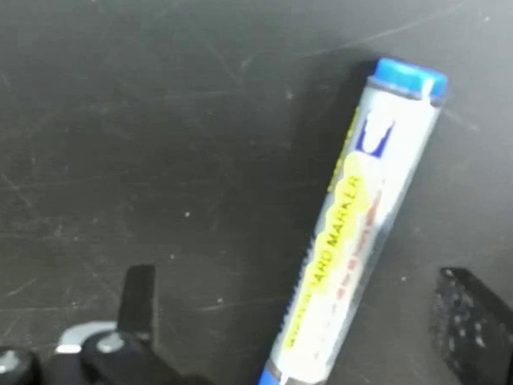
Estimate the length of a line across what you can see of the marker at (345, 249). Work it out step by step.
Real size ≈ 1.7 cm
Opposite edges: (313, 237), (374, 261)
Apparent size = √((374 - 313)² + (261 - 237)²) = 66 px
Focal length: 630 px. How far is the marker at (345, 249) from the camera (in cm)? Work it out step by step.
Depth = focal length × real size / apparent size = 630 × 1.7 / 66 = 16.2 cm
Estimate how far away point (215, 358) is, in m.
0.198
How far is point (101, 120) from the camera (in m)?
0.171
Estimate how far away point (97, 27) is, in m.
0.163
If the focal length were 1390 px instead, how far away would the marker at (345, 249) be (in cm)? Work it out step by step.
Depth = focal length × real size / apparent size = 1390 × 1.7 / 66 = 35.8 cm
